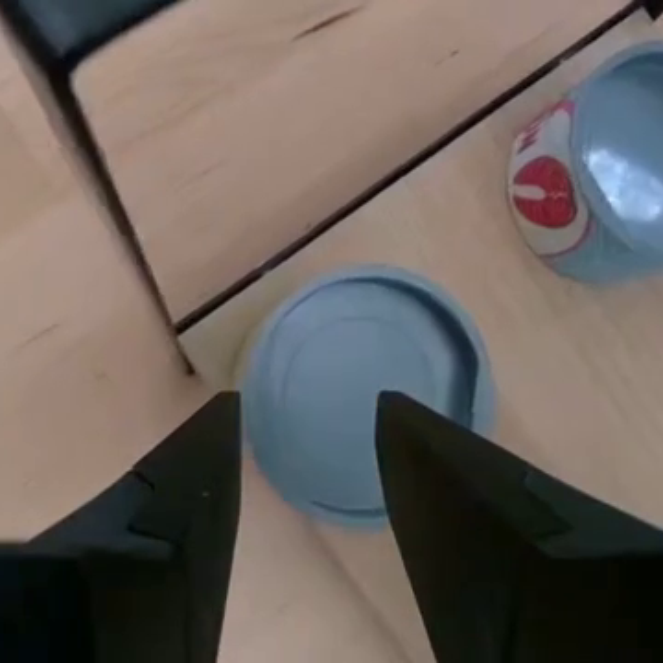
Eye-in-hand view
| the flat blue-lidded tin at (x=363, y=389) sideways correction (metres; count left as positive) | -0.015 |
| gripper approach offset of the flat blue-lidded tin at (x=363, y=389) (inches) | 1.1 |
